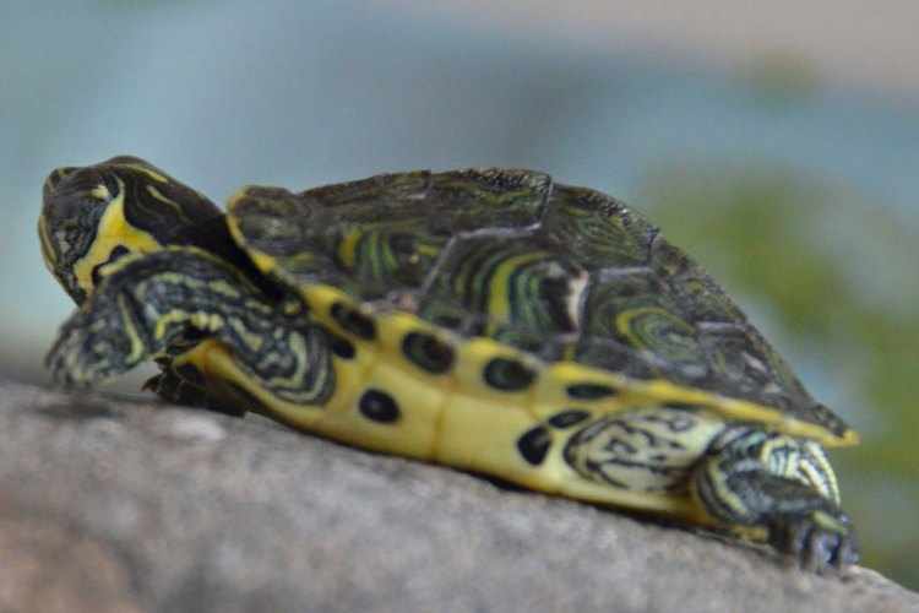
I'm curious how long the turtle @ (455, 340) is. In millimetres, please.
76 millimetres.
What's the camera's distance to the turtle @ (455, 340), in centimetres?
15.8 centimetres.
